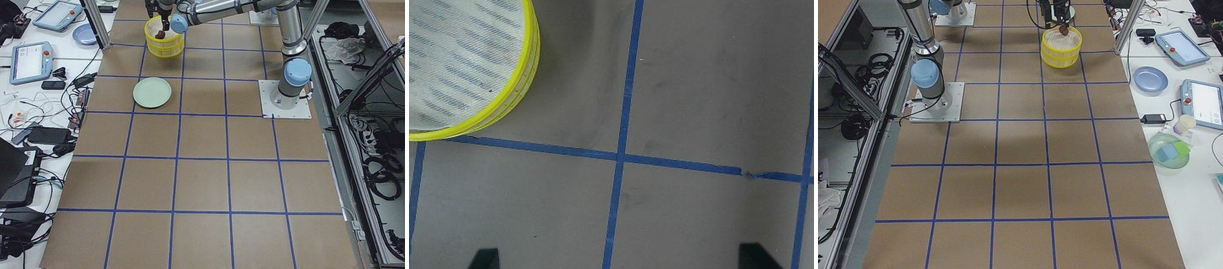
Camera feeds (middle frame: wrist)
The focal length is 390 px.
Operator: vertical offset, wrist-cam image, gripper line to the steamer near x=526, y=17
Robot: 12.5 centimetres up
Operator: Relative to the hand, does the steamer near x=526, y=17 fall on the left or right?
Robot: Left
Operator: Report the distance the steamer near x=526, y=17 lies ahead of the fingertips along the gripper's heading.
Robot: 21.3 centimetres
